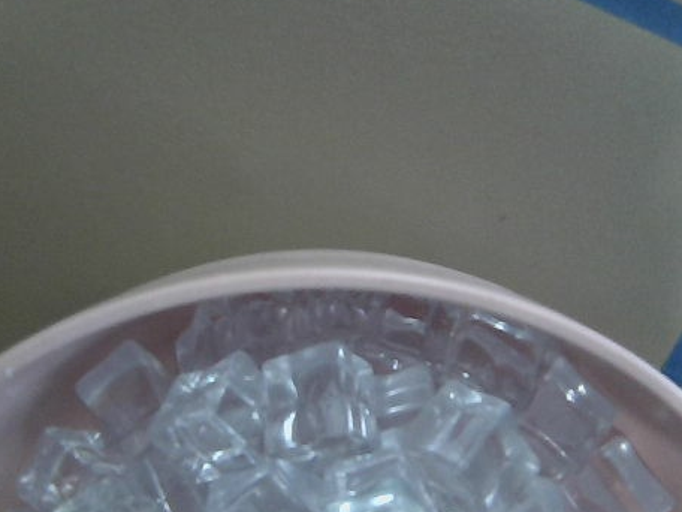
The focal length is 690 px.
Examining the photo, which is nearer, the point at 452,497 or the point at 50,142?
the point at 452,497

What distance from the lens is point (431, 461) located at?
0.17 metres

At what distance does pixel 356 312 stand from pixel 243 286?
5.9 centimetres

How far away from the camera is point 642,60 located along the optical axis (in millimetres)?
201

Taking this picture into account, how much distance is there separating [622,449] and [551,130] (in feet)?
0.30

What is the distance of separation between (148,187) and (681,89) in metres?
0.16

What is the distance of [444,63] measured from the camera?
200 millimetres

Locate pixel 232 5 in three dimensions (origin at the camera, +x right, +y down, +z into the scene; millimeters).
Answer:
(-31, -71, 193)

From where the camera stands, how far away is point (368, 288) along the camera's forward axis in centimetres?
11.6

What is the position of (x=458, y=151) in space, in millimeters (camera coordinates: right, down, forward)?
(35, -31, 207)

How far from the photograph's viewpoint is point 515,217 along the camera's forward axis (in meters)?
0.21

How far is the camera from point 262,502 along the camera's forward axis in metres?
0.17

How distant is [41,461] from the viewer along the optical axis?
0.604 feet

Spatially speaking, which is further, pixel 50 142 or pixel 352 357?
pixel 50 142

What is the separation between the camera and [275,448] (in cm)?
17.1

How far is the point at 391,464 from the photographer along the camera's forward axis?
0.546 ft

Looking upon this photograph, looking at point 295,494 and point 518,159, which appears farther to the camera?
point 518,159

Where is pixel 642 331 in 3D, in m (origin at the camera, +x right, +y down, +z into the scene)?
(0.097, 0.024, 0.226)

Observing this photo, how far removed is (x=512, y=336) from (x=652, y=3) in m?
0.11

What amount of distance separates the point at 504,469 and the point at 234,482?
0.216 feet

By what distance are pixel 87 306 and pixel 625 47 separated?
181 millimetres
